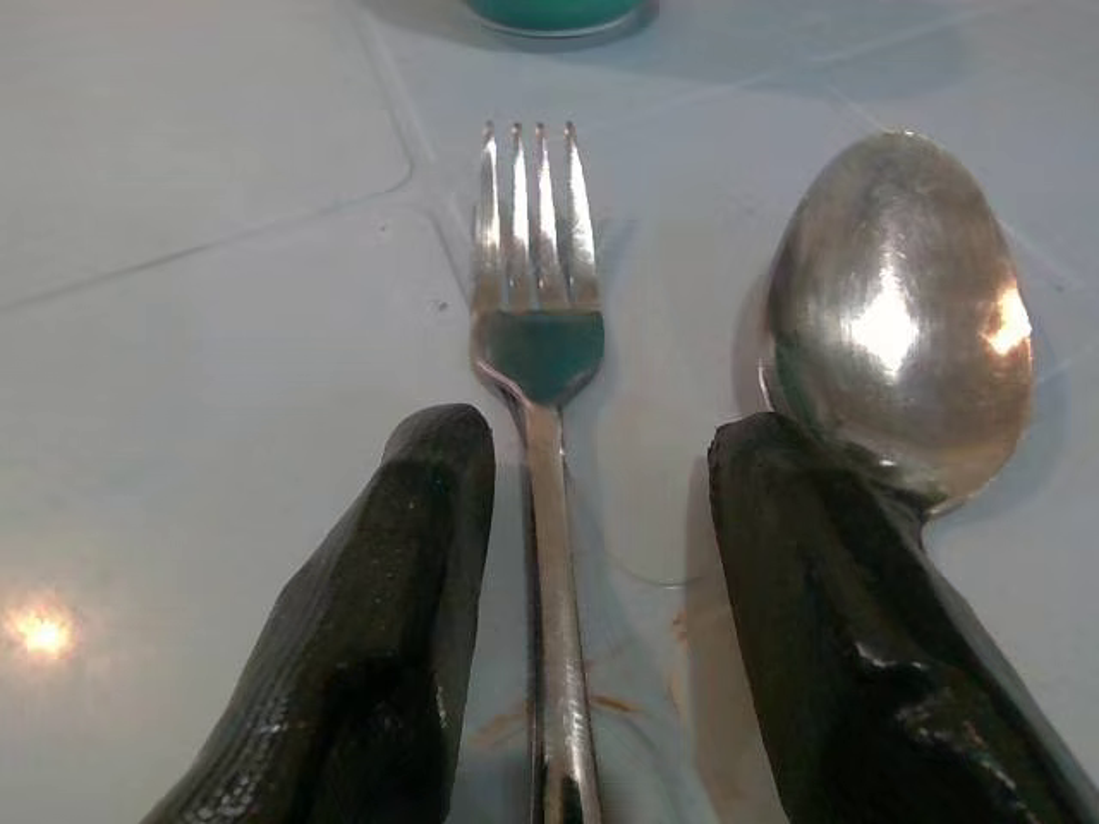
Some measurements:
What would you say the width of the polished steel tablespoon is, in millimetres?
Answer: 45 mm
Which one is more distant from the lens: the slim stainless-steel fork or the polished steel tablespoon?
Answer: The slim stainless-steel fork
